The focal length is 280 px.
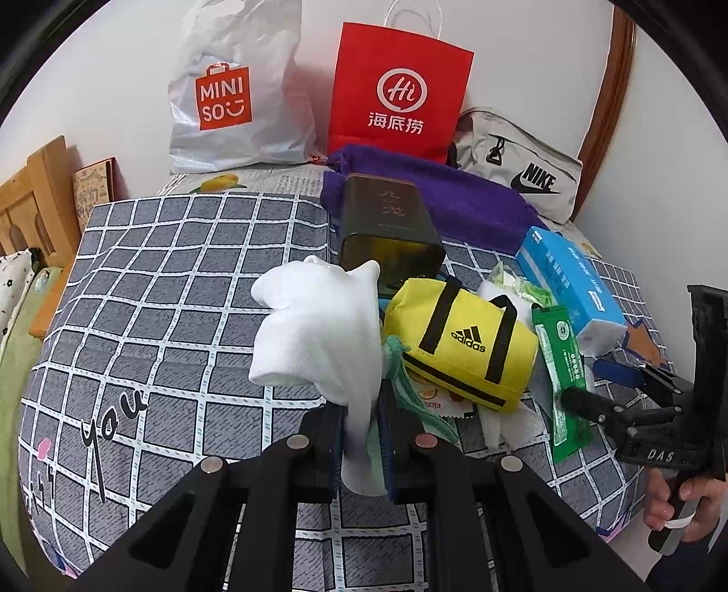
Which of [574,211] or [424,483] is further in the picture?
[574,211]

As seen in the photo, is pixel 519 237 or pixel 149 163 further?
pixel 149 163

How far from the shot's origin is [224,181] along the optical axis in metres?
0.348

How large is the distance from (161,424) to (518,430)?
0.797ft

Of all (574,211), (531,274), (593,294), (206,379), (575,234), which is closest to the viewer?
(206,379)

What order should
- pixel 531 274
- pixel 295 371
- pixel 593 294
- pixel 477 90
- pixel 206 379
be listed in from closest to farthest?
1. pixel 295 371
2. pixel 206 379
3. pixel 593 294
4. pixel 531 274
5. pixel 477 90

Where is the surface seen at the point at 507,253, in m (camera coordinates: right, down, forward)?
(0.197, -0.084, 0.330)

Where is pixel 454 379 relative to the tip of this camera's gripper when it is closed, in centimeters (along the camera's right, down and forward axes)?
(6.0, 0.5, 3.5)

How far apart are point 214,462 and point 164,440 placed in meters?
0.108

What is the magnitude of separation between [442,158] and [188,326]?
502mm

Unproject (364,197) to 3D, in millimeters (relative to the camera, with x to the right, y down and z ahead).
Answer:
(4, -103, 228)

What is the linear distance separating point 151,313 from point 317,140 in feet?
1.397

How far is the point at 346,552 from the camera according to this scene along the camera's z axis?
10.9cm

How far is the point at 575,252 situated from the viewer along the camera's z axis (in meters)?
0.263

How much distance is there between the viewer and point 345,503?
12.5 centimetres

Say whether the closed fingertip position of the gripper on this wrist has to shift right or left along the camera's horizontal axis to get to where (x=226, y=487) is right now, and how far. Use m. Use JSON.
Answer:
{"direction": "left", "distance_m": 0.035}

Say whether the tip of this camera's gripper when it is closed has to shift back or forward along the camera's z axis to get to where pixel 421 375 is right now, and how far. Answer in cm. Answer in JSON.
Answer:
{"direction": "forward", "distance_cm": 4.6}

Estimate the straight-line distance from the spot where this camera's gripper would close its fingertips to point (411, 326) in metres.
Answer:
0.062

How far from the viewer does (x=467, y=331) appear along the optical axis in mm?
178

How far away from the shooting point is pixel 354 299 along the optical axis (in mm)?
112

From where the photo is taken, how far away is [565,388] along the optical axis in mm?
174

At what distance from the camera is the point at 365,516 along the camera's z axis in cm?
12.2

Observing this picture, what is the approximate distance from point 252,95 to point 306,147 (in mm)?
141

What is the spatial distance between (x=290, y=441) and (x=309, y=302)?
55mm

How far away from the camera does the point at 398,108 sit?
378mm

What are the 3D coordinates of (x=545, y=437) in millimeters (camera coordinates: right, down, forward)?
(147, 96, 169)

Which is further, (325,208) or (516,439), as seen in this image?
(325,208)
